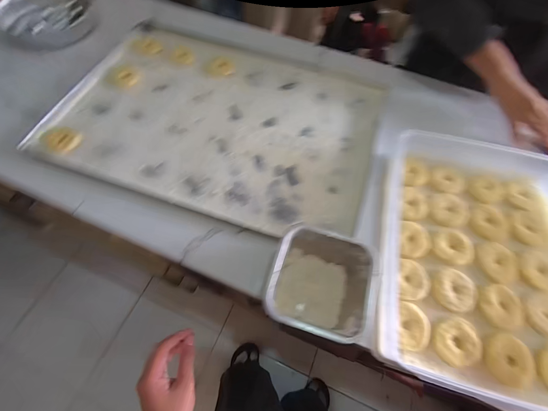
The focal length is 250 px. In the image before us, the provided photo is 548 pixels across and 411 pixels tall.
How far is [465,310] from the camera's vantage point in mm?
350

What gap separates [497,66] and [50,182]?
0.815m

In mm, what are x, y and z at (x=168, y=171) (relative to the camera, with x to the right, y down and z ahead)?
(-192, -62, 459)

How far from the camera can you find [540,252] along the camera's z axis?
392 mm

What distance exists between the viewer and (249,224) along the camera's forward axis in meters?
0.412

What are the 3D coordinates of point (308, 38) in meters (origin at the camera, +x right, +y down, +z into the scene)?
(0.143, -0.684, 1.029)

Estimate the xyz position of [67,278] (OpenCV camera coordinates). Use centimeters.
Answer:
(-96.1, 33.7, 116.9)

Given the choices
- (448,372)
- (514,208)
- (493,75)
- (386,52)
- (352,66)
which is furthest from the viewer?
(386,52)

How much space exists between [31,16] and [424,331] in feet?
3.390

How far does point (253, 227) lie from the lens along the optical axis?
0.411m

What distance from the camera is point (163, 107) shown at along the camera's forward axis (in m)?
0.517

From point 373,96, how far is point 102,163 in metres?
0.541

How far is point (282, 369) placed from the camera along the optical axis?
3.345 feet

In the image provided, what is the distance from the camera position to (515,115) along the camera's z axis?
46.7 centimetres

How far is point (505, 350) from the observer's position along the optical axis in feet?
1.095

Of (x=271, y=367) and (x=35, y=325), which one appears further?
(x=35, y=325)

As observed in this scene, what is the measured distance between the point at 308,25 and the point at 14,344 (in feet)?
5.942

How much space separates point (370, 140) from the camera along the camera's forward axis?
18.92 inches

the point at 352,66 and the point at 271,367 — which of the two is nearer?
the point at 352,66

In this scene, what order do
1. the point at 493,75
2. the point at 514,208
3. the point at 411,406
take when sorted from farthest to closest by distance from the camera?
1. the point at 411,406
2. the point at 493,75
3. the point at 514,208

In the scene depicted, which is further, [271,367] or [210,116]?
[271,367]

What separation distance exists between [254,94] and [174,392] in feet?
1.762

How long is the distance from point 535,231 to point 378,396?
0.892m
